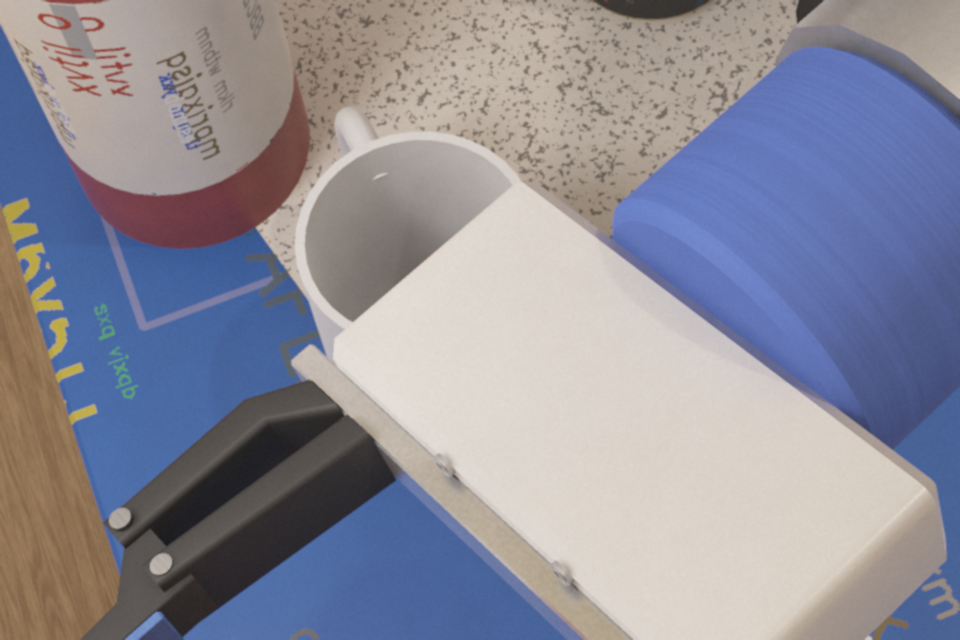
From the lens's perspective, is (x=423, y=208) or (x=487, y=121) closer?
(x=423, y=208)

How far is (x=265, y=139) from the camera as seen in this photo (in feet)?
2.303

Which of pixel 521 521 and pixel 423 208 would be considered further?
pixel 423 208

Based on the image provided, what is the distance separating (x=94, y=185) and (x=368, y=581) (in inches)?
6.77

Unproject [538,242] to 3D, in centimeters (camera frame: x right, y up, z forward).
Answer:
(1.1, 1.5, 39.5)

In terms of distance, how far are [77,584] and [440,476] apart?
1.333 m

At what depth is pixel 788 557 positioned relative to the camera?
1.119ft

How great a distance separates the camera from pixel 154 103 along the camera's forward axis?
2.127ft

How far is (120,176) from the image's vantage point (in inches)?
27.25

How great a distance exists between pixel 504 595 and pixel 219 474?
11.38 inches

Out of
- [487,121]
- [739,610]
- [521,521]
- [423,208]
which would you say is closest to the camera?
[739,610]

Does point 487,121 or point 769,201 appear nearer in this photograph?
point 769,201

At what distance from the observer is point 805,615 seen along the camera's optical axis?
0.336 metres

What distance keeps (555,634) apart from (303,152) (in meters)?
0.204

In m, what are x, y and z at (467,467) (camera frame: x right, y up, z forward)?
(-0.002, -0.027, 0.371)

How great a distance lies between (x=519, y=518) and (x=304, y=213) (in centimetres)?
27.4

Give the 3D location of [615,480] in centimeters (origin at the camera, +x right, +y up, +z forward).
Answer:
(2.4, -2.9, 35.9)

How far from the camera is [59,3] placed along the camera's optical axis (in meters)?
0.597

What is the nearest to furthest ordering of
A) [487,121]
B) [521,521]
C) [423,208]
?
[521,521]
[423,208]
[487,121]

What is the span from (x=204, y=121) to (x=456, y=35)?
13.7 cm

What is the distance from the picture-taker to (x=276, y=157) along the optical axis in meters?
0.717

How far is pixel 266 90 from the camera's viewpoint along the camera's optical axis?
0.685 m

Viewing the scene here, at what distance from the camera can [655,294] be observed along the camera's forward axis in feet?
1.247
